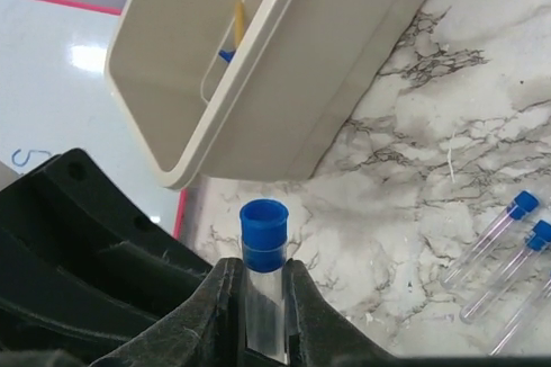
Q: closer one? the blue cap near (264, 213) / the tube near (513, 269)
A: the blue cap
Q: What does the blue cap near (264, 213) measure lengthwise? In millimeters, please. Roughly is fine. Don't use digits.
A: twenty millimetres
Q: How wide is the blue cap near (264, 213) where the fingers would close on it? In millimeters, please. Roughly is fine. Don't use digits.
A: twelve millimetres
